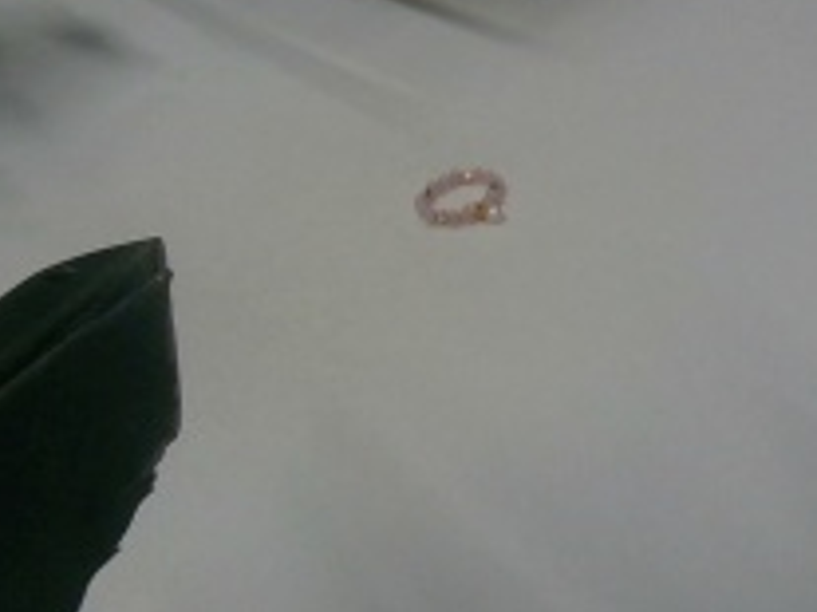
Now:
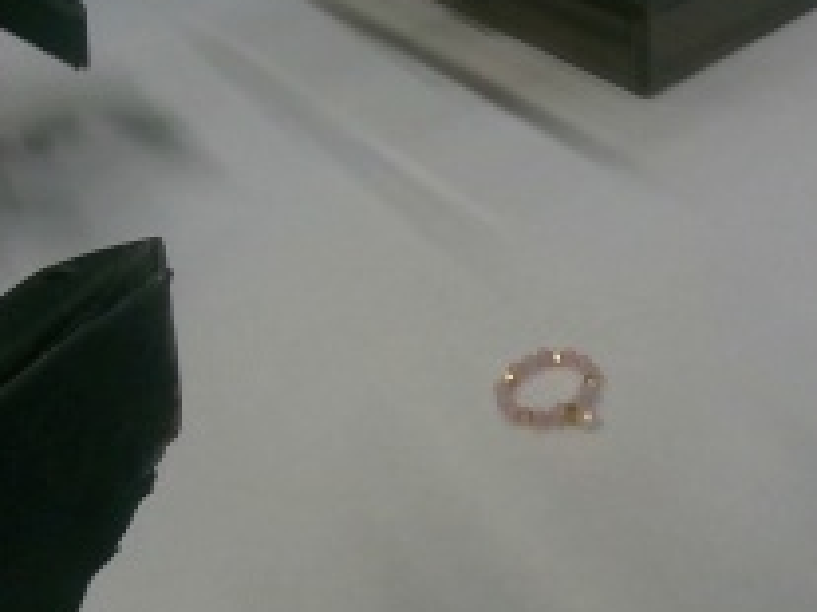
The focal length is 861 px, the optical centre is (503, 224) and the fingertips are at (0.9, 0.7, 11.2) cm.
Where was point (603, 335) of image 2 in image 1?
[507, 159]
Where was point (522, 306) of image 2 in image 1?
[437, 145]
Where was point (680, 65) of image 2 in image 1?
out of view
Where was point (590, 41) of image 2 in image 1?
out of view
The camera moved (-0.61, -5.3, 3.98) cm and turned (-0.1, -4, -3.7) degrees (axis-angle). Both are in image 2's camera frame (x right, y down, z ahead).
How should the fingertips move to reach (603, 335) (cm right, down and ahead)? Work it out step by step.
Same point in image 1: (507, 159)
Lens distortion: small
Corrected for the turn = (507, 159) rotated by (0.1, 4, 3.7) degrees = (571, 160)
Parallax in y = 160 - 335 = -175 px
Pixels from centre = 160 - 224 = -64 px
Depth = (focal length × move down - pixels from centre × move ahead) / parallax = (861 × (-5.3) - (-64) × 3.98) / (-175) = (-4563.3 - (-254.72)) / (-175) = -4308.58 / (-175) = 24.6 cm
Right of the camera = (x - centre x) × depth / focal length = (603 - 503) × 24.6 / 861 = 2.9 cm
Down from the camera = (y - centre y) × depth / focal length = (335 - 224) × 24.6 / 861 = 3.2 cm
From the fingertips = (right, down, depth) - fingertips = (2.9, 3.2, 24.6) - (0.9, 0.7, 11.2) = (2.0, 2.5, 13.4) cm
Between the fingers? no
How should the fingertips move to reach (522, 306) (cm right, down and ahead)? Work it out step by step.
Same point in image 1: (437, 145)
Lens distortion: small
Corrected for the turn = (437, 145) rotated by (0.1, 4, 3.7) degrees = (502, 142)
Parallax in y = 142 - 306 = -164 px
Pixels from centre = 142 - 224 = -82 px
Depth = (focal length × move down - pixels from centre × move ahead) / parallax = (861 × (-5.3) - (-82) × 3.98) / (-164) = (-4563.3 - (-326.36)) / (-164) = -4236.94 / (-164) = 25.8 cm
Right of the camera = (x - centre x) × depth / focal length = (522 - 503) × 25.8 / 861 = 0.6 cm
Down from the camera = (y - centre y) × depth / focal length = (306 - 224) × 25.8 / 861 = 2.5 cm
From the fingertips = (right, down, depth) - fingertips = (0.6, 2.5, 25.8) - (0.9, 0.7, 11.2) = (-0.3, 1.8, 14.6) cm
Between the fingers? no
